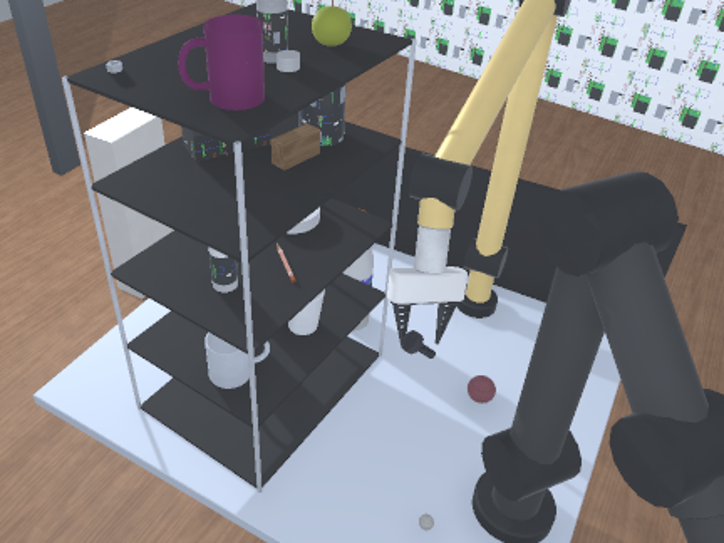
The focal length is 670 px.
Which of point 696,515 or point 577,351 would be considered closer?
point 696,515

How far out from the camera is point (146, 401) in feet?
4.39

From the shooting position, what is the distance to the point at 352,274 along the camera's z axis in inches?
56.70

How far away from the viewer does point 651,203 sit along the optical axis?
0.80 meters

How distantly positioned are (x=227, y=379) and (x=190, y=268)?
0.20 metres

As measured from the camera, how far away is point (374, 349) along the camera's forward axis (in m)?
1.50

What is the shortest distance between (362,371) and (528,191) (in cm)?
54.1

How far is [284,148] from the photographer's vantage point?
40.60 inches

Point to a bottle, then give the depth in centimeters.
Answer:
(272, 14), 91.0 centimeters

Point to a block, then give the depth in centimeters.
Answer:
(295,146), 105.0 centimeters

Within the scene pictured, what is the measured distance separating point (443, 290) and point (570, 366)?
24.6 centimetres

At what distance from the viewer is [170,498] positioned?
2.00m

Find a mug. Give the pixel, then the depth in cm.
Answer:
(228, 366), 112.0 cm

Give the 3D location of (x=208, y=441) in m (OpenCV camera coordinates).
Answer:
(-0.296, 0.328, 1.275)

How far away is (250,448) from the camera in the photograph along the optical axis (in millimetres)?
1270

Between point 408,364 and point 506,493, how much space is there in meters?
0.42

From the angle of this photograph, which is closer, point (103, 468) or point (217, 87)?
point (217, 87)

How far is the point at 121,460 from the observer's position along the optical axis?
82.27 inches

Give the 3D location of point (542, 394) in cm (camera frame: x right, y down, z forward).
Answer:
(25.5, 17.5, 98.6)

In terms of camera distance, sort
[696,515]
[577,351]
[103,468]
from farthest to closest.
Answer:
[103,468]
[577,351]
[696,515]
